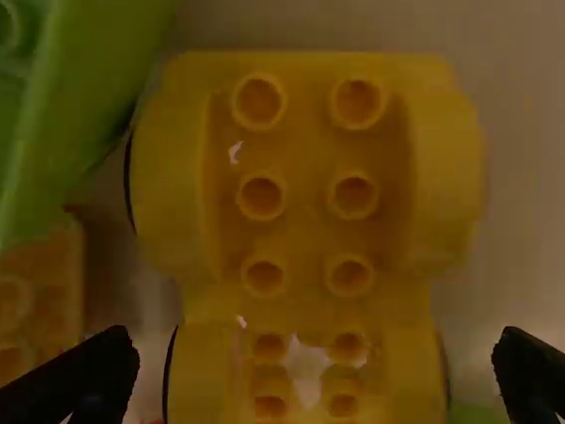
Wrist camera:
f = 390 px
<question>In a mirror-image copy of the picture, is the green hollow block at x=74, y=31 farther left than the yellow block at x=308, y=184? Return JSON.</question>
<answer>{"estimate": "no"}</answer>
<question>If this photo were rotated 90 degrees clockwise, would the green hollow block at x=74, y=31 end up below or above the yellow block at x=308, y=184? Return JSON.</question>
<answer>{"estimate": "above"}</answer>
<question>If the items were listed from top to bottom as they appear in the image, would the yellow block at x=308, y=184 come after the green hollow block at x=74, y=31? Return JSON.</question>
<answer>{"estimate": "yes"}</answer>
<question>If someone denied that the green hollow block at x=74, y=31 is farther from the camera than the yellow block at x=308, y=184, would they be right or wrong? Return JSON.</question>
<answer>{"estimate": "right"}</answer>
